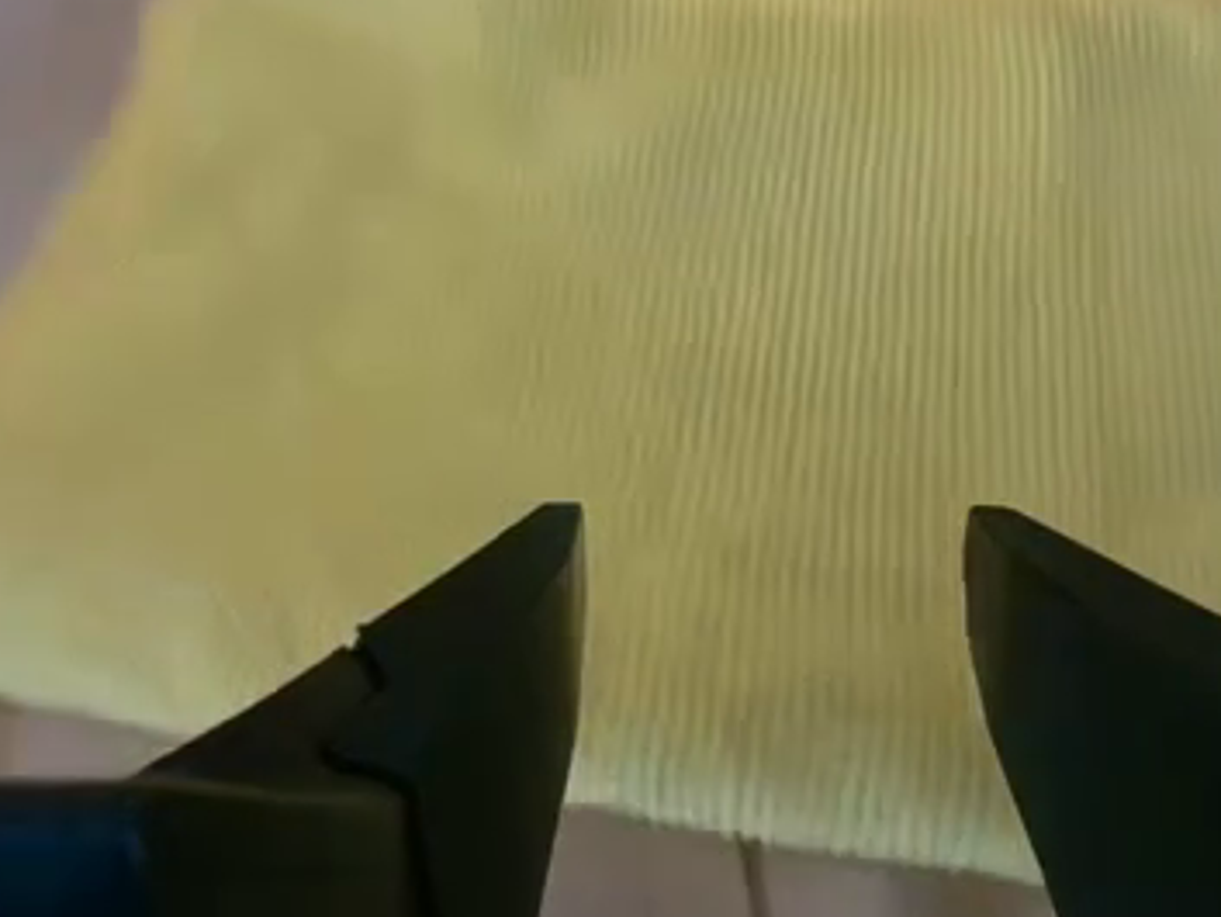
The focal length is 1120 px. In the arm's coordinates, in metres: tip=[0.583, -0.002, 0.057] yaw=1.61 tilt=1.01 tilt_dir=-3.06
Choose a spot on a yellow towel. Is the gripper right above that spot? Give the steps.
Yellow towel: pixel (769, 243)
Where the gripper would land: (777, 668)
Error right in the picture ≈ 0.002 m
Error up in the picture ≈ 0.063 m
Picture right, in the arm's axes = (cos(yaw), sin(yaw)) = (cos(1.61), sin(1.61)) = (-0.039, 0.999)
Picture up, in the arm's axes = (-sin(yaw), cos(yaw)) = (-0.999, -0.039)
Move = error right · picture right + error up · picture up = 0.002 · (-0.039, 0.999) + 0.063 · (-0.999, -0.039) = (-0.063, 0.000) m
Target = tip + move = (0.583, -0.002) + (-0.063, 0.000) = (0.520, -0.002) m
Length of the move = √((-0.063)² + 0.000²) = 0.063 m
Lined up (within 0.02 m)? 0.063 ≥ 0.02, so no
